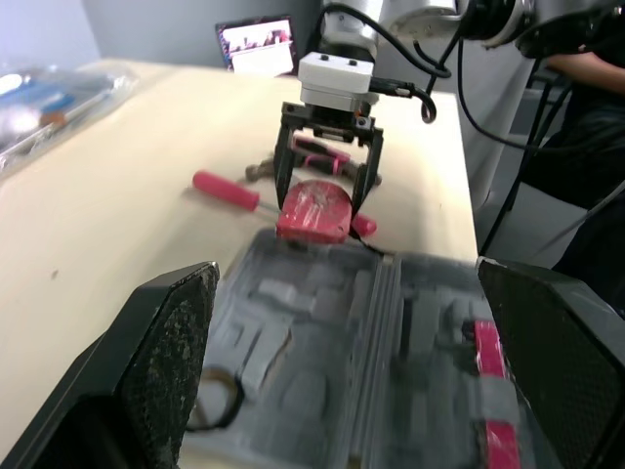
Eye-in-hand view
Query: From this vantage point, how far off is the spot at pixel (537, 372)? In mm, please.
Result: 77 mm
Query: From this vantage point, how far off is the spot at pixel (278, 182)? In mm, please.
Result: 332 mm
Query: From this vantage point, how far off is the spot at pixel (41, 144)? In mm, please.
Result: 480 mm
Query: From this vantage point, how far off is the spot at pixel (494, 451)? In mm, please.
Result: 214 mm
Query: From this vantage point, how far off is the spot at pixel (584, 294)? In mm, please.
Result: 71 mm
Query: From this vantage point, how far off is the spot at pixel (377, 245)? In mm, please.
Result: 375 mm
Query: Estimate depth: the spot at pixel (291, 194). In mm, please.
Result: 325 mm
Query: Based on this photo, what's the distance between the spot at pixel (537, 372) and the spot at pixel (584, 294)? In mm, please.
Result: 18 mm
